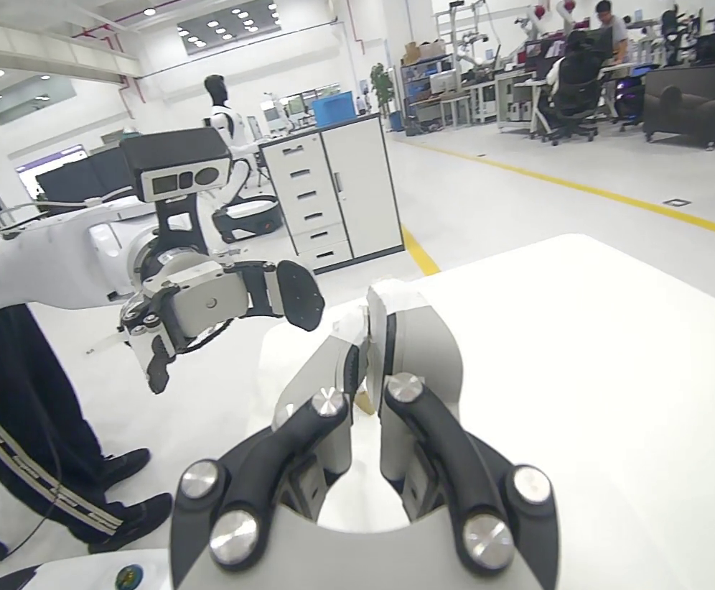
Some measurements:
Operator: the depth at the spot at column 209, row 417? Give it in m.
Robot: ~1.46m.
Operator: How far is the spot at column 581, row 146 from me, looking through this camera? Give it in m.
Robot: ~4.19m.
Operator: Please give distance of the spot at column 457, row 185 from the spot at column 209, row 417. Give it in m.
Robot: ~3.52m.
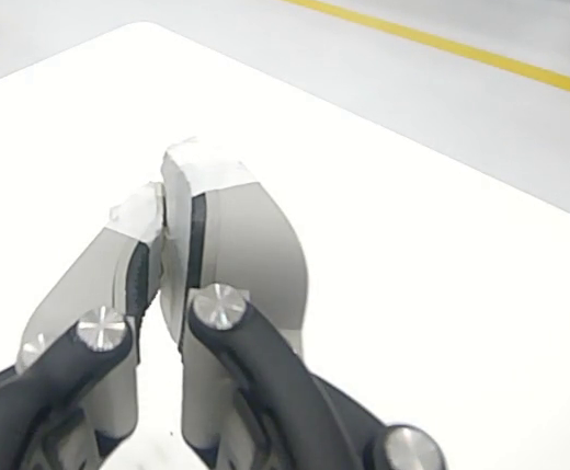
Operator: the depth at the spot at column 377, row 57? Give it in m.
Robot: ~2.21m.
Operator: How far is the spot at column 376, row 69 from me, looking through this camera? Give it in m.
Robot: ~2.15m.
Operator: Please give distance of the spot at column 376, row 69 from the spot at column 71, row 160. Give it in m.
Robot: ~1.87m.
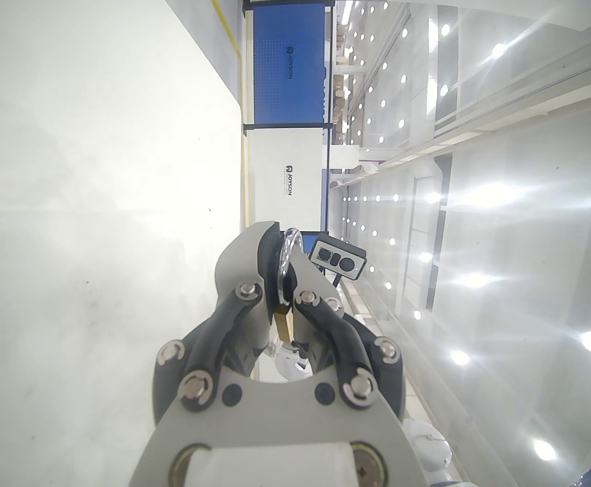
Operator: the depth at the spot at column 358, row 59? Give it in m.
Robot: ~4.73m.
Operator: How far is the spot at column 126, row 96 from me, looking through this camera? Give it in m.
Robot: ~0.21m.
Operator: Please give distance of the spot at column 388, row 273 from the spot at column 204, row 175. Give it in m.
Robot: ~5.95m.
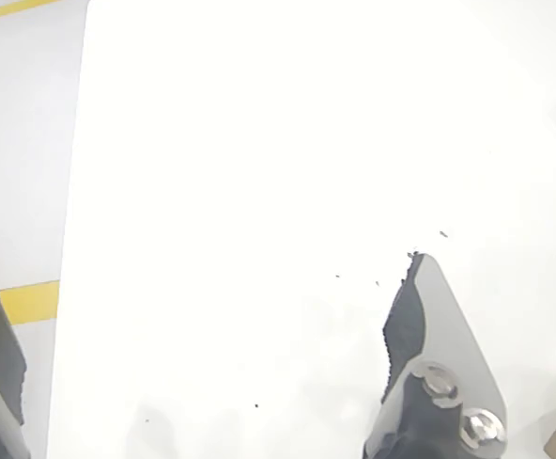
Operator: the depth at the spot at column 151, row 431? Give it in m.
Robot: ~0.21m.
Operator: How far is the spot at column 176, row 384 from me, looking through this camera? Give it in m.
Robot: ~0.23m.
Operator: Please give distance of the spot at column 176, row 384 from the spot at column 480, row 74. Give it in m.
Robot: ~0.29m.
